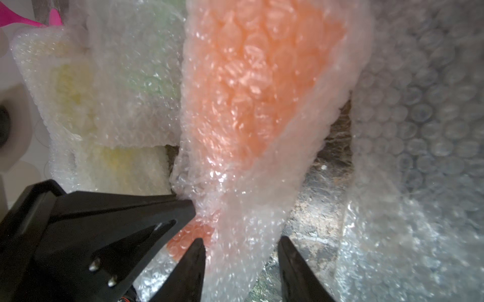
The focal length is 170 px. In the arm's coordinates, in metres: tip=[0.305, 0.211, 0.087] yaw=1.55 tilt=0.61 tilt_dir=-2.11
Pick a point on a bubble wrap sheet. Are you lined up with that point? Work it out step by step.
Bubble wrap sheet: at (412, 243)
Spot straight below the gripper: (284, 195)
Offset right in the image ≈ 0.089 m
Offset up in the image ≈ -0.012 m
Image right, in the arm's axes = (cos(yaw), sin(yaw)) = (cos(1.55), sin(1.55)) = (0.021, 1.000)
Image up, in the arm's axes = (-sin(yaw), cos(yaw)) = (-1.000, 0.021)
Move = offset right × image right + offset up × image up = 0.089 × (0.021, 1.000) + (-0.012) × (-1.000, 0.021) = (0.014, 0.089) m
Goal = tip + move = (0.305, 0.211) + (0.014, 0.089) = (0.319, 0.300) m
Distance to move = √(0.014² + 0.089²) = 0.090 m
Lined up (within 0.02 m)? 0.090 ≥ 0.02, so no
